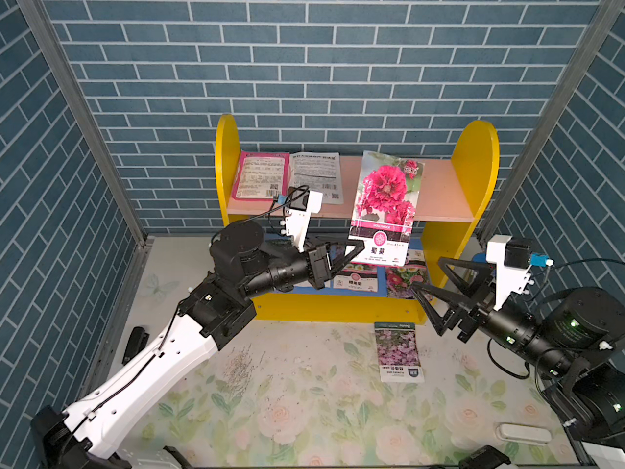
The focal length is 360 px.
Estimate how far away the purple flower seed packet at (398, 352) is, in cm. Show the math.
Edges: (377, 355), (418, 350)
Real size ≈ 11.0 cm
Size in pixels = √((418 - 377)² + (355 - 350)²) = 41 px
Distance = focal length × real size / size in pixels = 360 × 11.0 / 41 = 96.6 cm
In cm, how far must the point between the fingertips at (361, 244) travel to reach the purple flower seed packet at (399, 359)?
48.8
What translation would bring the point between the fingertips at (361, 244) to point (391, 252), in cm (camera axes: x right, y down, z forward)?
5.4, 1.2, 2.1
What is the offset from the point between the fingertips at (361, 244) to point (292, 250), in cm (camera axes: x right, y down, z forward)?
-10.8, 1.1, -3.6
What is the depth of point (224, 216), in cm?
72.6
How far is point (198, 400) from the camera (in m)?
0.880
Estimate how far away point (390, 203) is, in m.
0.576
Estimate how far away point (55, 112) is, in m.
0.845
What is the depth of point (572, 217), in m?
0.876
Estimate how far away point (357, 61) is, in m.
0.840
